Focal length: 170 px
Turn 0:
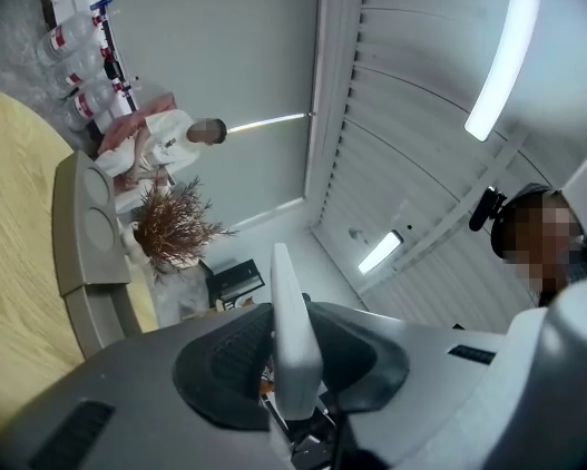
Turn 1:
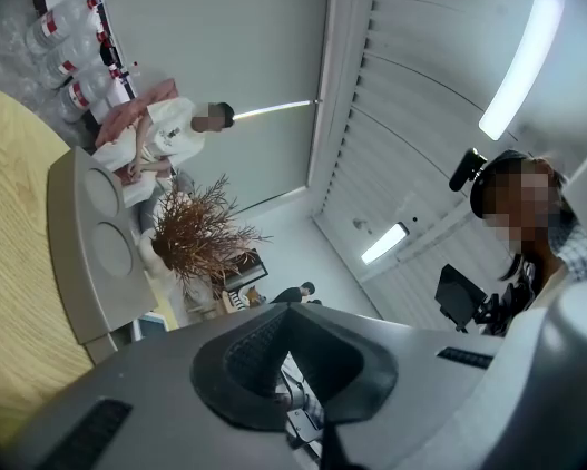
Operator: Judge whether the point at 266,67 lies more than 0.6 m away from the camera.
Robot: yes
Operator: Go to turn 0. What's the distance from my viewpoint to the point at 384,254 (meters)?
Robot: Close to 2.04 m.
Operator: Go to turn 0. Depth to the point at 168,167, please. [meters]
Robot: Around 1.07 m.
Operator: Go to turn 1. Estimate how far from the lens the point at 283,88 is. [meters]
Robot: Roughly 1.60 m.
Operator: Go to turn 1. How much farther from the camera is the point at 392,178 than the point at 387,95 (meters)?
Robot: That's about 0.56 m.
